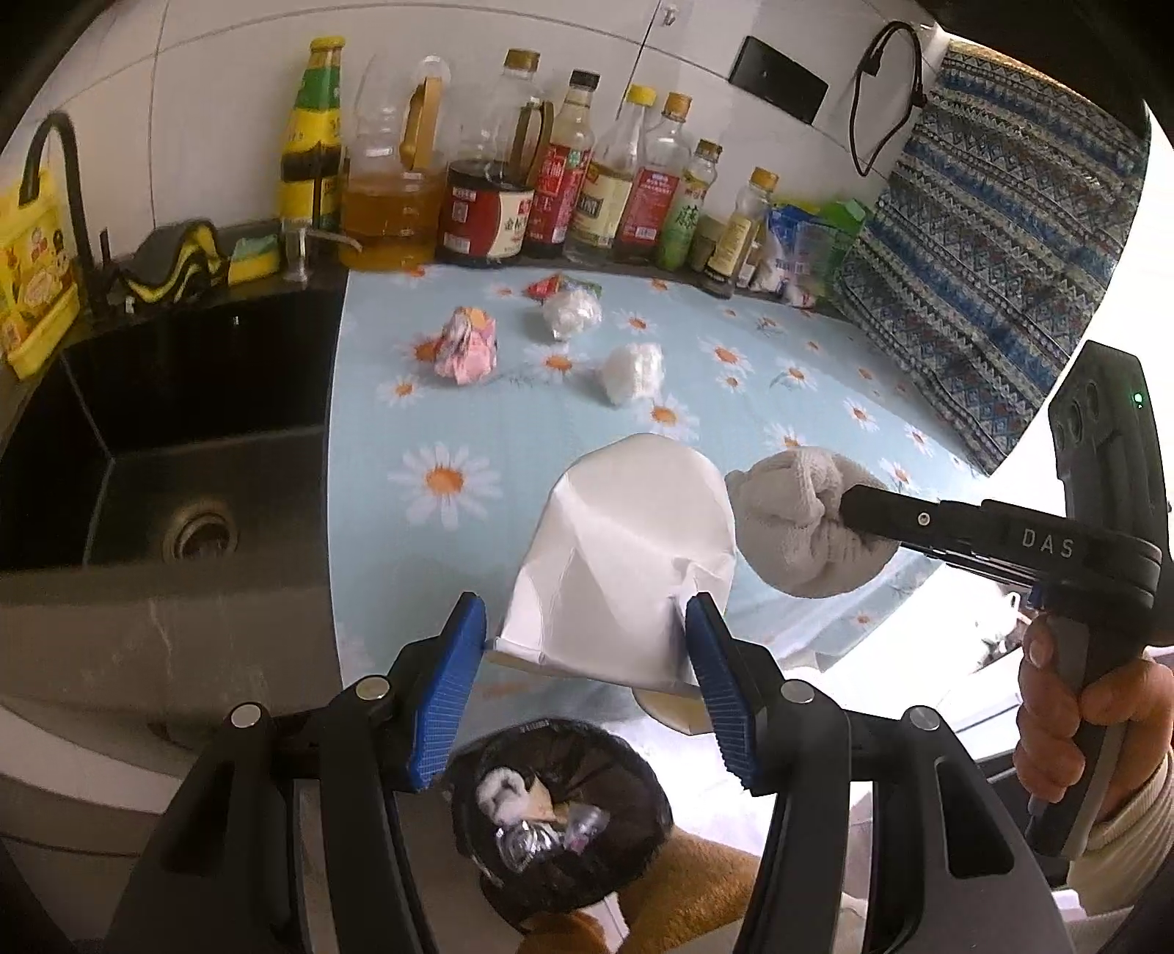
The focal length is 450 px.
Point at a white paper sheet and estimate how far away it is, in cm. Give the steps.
Location: (630, 544)
Edges: (535, 533), (727, 597)
Span in pixels = sqrt((727 - 535)^2 + (597 - 533)^2) = 202 px
Actual span: about 6.3 cm
Depth = focal length * actual span / span in pixels = 450 * 6.3 / 202 = 14.0 cm
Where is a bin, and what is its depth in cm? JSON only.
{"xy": [562, 800], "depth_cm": 54.0}
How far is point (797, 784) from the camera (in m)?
0.053
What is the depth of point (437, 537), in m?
0.241
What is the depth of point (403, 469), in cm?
26.3
